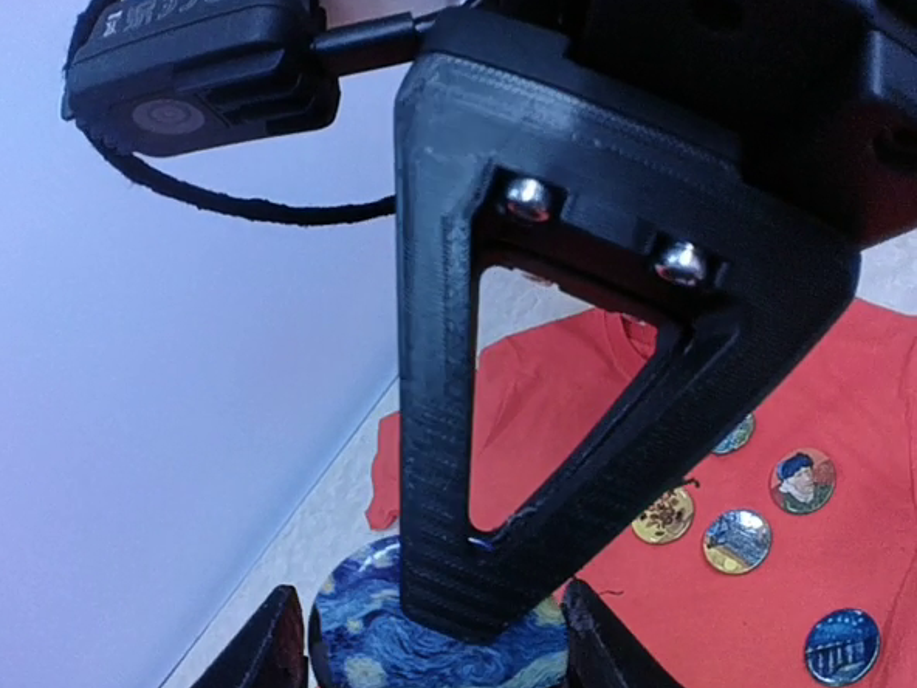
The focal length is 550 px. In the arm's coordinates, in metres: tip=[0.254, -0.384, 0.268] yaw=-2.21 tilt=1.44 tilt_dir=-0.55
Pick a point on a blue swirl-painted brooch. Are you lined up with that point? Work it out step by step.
Blue swirl-painted brooch: pixel (377, 646)
Going straight down, the gripper lands at: (429, 608)
Gap right in the picture ≈ -0.002 m
Gap up in the picture ≈ -0.010 m
Picture right, in the arm's axes = (cos(yaw), sin(yaw)) = (cos(-2.21), sin(-2.21)) = (-0.597, -0.803)
Picture up, in the arm's axes = (-sin(yaw), cos(yaw)) = (0.803, -0.597)
Move = gap right × picture right + gap up × picture up = -0.002 × (-0.597, -0.803) + (-0.010) × (0.803, -0.597) = (-0.007, 0.008) m
New position = tip + move = (0.254, -0.384) + (-0.007, 0.008) = (0.247, -0.376) m
Distance to move = √((-0.007)² + 0.008²) = 0.011 m
Lined up (within 0.02 m)? 0.011 < 0.02, so yes
